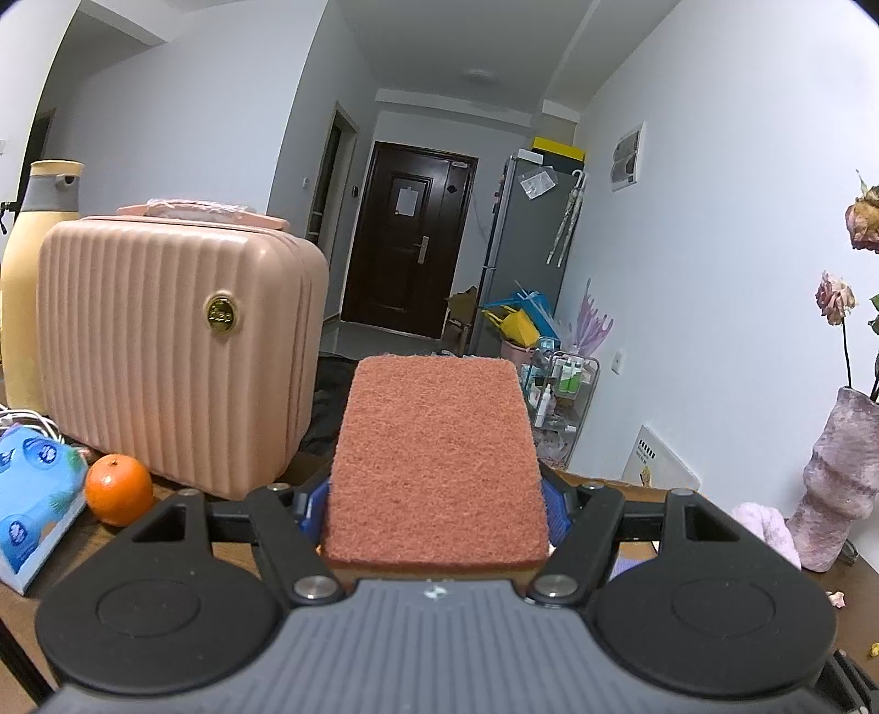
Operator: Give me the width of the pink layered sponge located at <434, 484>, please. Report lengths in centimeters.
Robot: 6.3 centimeters.
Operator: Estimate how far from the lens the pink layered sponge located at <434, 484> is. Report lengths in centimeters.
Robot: 11.7 centimeters.
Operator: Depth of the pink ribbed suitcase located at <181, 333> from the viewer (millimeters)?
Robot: 271 millimeters.
